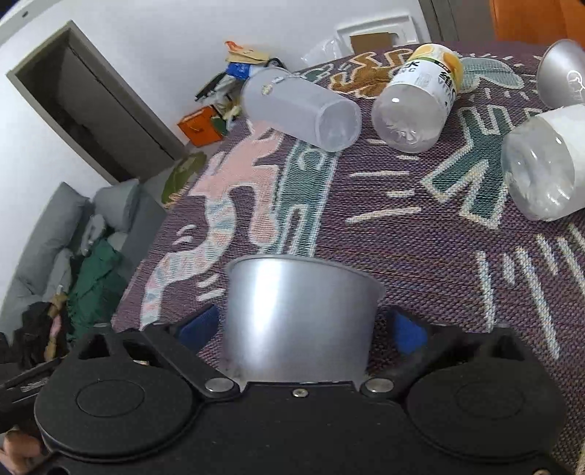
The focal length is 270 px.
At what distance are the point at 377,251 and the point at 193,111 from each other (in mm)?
2457

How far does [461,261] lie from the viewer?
5.97 inches

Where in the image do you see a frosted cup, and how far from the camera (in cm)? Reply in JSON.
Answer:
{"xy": [300, 108], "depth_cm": 24.2}

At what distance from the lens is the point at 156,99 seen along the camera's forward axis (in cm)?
200.9

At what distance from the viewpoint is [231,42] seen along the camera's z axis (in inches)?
57.23

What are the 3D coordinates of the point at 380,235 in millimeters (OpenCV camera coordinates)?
(58, -5, 190)

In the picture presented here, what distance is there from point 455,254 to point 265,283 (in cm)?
12.3

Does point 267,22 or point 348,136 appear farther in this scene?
point 267,22

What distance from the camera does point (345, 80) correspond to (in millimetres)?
342

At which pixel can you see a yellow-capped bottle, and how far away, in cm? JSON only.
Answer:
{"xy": [421, 99], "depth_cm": 17.7}

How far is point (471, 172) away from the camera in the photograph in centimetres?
17.6

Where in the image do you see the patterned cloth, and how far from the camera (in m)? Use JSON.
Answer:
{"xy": [421, 256], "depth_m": 0.167}

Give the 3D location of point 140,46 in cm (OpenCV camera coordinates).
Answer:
(-129.7, -159.0, 149.7)

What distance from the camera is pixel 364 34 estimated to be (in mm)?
1170

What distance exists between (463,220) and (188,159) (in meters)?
2.64

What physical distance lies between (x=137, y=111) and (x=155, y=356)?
2786 mm

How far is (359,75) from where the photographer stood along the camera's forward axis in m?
0.33

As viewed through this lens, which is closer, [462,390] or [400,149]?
[462,390]

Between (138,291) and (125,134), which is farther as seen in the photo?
(125,134)

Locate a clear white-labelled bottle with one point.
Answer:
[545, 161]

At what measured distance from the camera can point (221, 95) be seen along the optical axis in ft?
5.55

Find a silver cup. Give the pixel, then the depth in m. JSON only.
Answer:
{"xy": [298, 314], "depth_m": 0.107}
